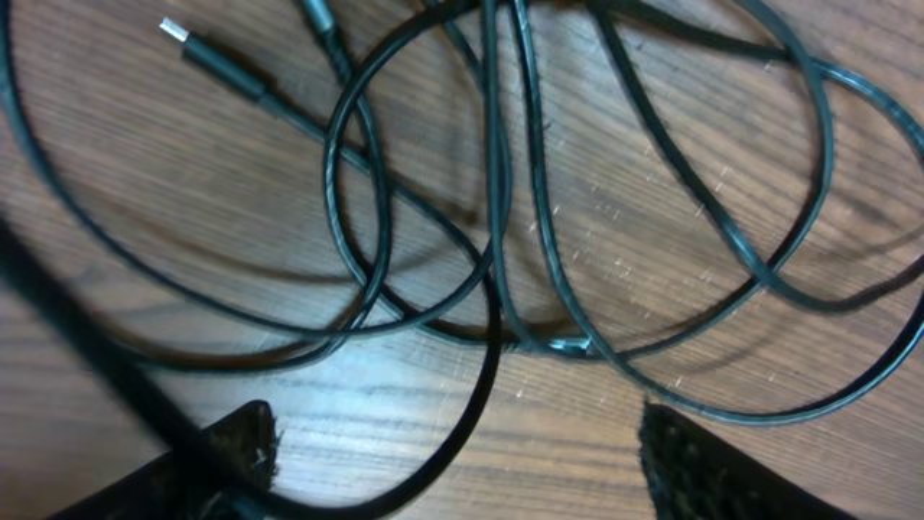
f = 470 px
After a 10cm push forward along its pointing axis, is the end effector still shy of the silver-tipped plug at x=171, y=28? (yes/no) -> no
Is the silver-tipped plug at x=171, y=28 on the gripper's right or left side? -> left
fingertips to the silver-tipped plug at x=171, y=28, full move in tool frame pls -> left: 8.7cm, up: 7.4cm, forward: 8.4cm
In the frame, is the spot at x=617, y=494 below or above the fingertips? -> below
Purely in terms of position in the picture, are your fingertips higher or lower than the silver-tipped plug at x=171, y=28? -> lower
